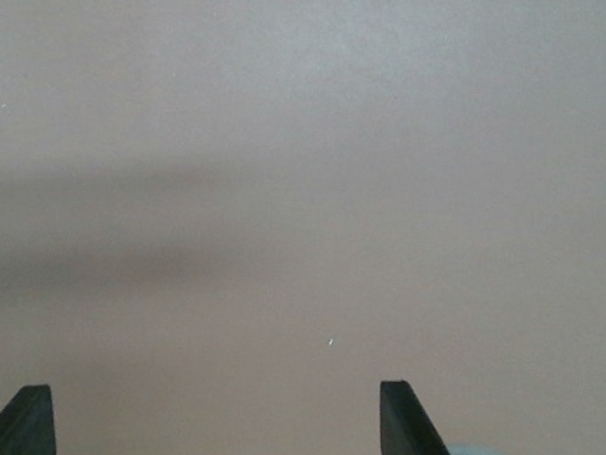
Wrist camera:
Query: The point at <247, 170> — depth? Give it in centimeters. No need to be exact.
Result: 59 cm.
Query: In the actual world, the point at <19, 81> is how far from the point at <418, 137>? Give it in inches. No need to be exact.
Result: 17 in.
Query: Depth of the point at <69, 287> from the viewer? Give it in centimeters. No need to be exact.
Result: 61 cm.
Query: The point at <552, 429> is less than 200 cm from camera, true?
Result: Yes.
